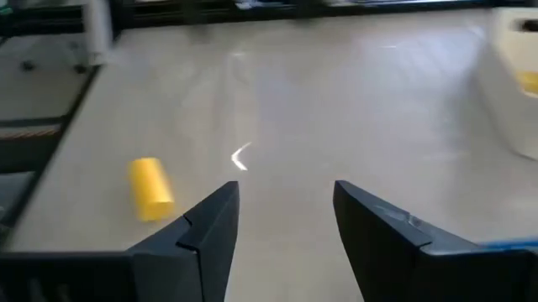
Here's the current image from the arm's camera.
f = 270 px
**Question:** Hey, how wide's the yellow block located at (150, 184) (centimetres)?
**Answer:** approximately 3.6 centimetres

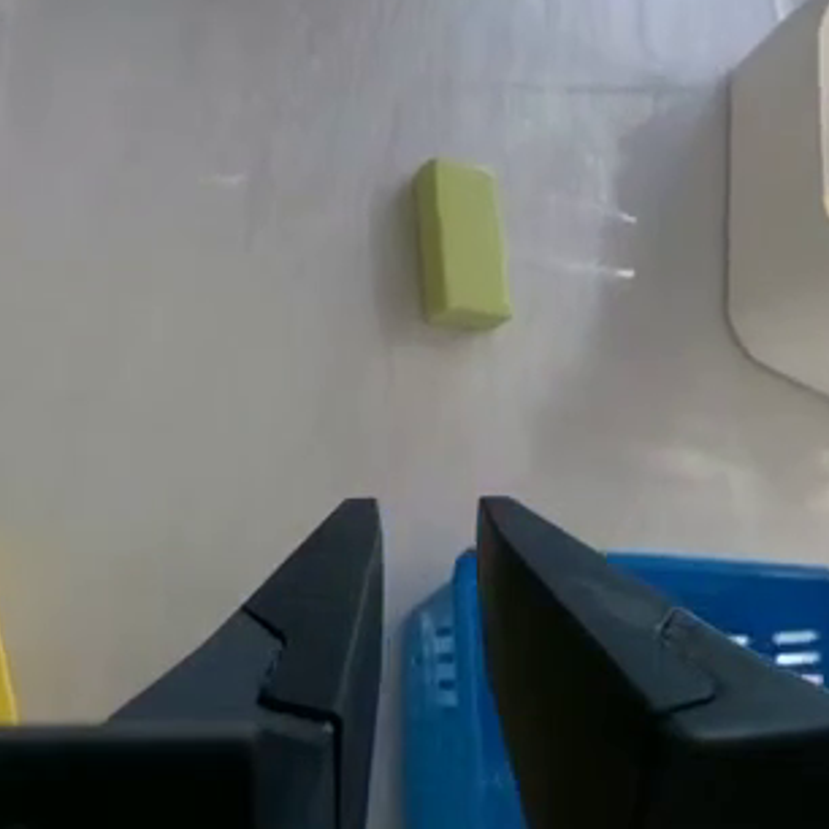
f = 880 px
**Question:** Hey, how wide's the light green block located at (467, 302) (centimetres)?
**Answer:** approximately 3.1 centimetres

